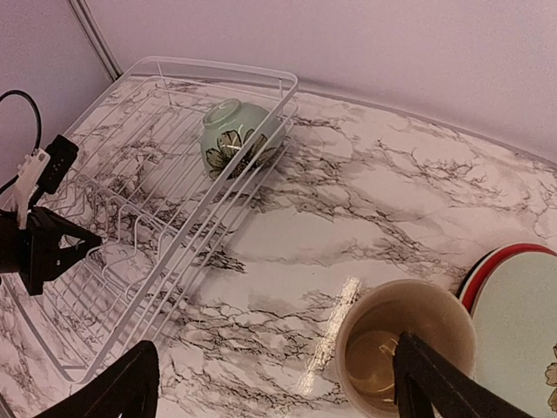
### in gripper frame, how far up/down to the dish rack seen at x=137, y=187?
The gripper should go 0.079 m down.

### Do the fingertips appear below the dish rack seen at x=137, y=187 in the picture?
Yes.

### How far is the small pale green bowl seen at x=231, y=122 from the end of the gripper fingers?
0.308 m away.

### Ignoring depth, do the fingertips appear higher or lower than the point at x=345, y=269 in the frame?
The fingertips are lower in the frame.

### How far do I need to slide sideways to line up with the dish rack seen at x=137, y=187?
Roughly 0.210 m to the left.

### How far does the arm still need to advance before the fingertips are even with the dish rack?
About 0.350 m, forward only.

